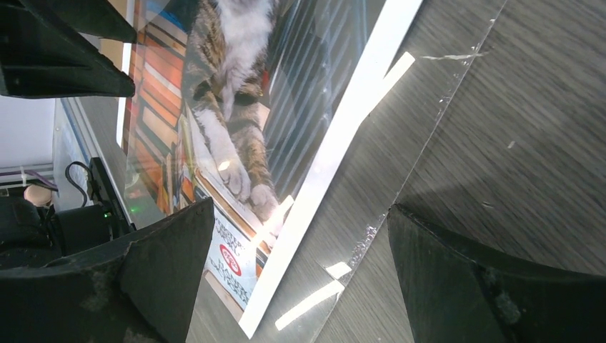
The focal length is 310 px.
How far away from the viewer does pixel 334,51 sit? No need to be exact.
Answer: 16cm.
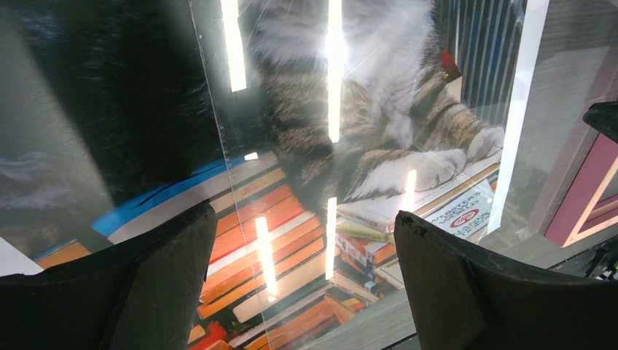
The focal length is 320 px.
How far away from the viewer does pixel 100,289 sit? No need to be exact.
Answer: 7cm.
